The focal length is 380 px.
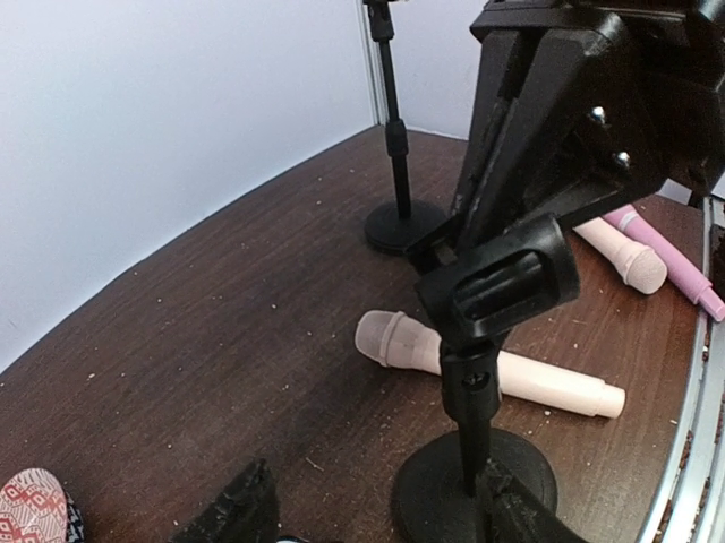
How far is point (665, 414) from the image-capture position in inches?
9.82

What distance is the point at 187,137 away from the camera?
0.558 metres

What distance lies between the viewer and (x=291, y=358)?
36.2 centimetres

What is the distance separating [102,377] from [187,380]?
133mm

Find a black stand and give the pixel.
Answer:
(474,481)

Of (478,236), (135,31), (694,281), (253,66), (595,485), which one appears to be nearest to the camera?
(478,236)

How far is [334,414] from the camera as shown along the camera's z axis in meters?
0.310

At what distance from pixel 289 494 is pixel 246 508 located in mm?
214

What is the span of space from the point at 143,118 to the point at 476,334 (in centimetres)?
60.9

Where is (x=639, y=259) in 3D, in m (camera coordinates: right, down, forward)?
(0.283, -0.025, 0.336)

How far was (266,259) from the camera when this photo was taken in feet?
1.609

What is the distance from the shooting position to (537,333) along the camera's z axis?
342 mm

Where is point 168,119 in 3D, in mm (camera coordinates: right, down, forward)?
(-331, -265, 520)

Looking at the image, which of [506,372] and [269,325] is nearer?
[506,372]

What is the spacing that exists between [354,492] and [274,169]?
62.5 centimetres

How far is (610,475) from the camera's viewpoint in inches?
8.94

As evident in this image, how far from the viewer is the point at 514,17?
9.9 centimetres

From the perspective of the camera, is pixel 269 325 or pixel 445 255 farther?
pixel 269 325
